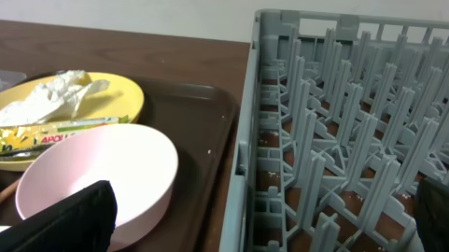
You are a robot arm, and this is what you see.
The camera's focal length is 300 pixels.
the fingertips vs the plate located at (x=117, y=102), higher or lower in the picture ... Lower.
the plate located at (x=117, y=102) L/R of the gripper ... Left.
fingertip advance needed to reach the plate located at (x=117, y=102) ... 27.9 centimeters.
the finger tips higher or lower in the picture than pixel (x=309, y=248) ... Higher.
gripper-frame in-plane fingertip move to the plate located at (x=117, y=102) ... Left: 18.5 centimeters, down: 9.9 centimeters.
